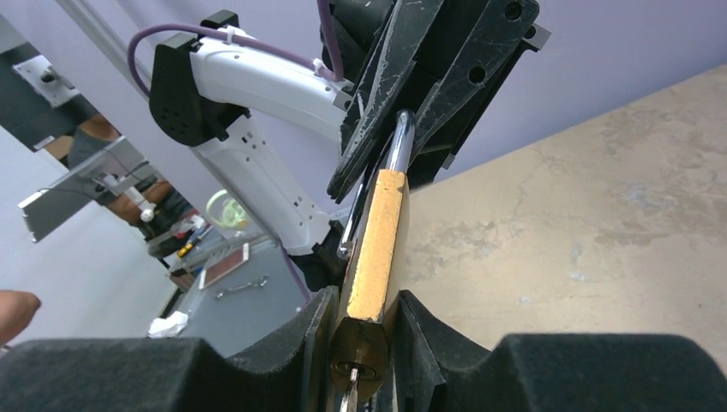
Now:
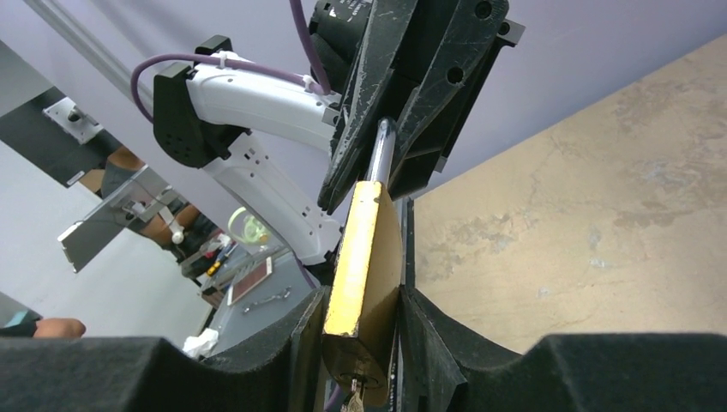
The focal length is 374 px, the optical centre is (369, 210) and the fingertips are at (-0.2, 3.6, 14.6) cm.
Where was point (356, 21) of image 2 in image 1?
[374, 6]
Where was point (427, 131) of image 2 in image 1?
[442, 129]
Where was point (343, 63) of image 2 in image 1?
[358, 49]
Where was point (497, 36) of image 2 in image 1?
[522, 39]
